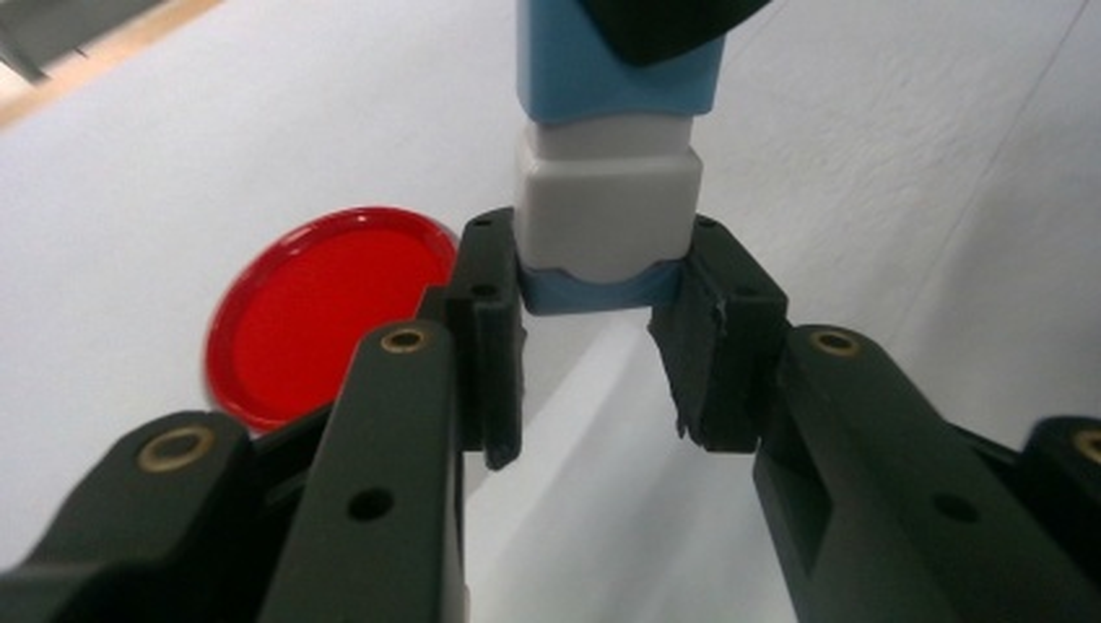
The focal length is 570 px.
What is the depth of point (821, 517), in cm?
7.2
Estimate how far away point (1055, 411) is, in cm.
12.2
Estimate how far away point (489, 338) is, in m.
0.078
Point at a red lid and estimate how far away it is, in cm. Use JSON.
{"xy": [338, 279], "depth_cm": 16.6}
